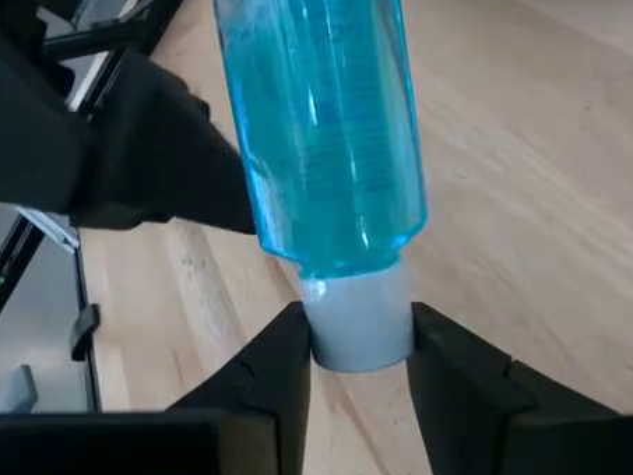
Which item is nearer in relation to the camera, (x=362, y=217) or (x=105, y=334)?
(x=362, y=217)

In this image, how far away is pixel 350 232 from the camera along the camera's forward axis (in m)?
0.081

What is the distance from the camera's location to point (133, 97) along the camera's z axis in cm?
11.9

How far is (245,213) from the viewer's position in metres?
0.111

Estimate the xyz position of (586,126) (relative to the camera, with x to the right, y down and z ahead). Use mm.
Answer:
(106, -44, 177)

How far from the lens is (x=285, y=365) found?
0.071 meters

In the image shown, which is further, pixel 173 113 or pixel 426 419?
pixel 173 113

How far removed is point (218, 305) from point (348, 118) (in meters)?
0.253

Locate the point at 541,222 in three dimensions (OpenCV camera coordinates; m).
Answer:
(0.090, -0.006, 0.180)

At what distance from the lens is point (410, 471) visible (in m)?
0.189

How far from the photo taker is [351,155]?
0.079 metres

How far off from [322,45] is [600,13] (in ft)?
0.560

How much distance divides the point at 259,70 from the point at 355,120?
0.77 inches

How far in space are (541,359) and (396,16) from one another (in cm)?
13.9

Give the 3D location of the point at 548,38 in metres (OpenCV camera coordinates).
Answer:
(0.102, -0.087, 0.198)

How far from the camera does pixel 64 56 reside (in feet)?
1.589

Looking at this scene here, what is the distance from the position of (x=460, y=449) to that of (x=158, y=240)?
0.359 meters

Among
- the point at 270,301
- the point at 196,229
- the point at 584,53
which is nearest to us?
the point at 584,53

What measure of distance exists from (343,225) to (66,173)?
0.044m

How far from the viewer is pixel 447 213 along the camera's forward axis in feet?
0.687

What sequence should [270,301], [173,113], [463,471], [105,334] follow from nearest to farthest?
[463,471] < [173,113] < [270,301] < [105,334]

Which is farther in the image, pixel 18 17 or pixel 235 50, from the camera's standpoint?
pixel 18 17

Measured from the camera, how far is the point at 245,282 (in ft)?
0.971
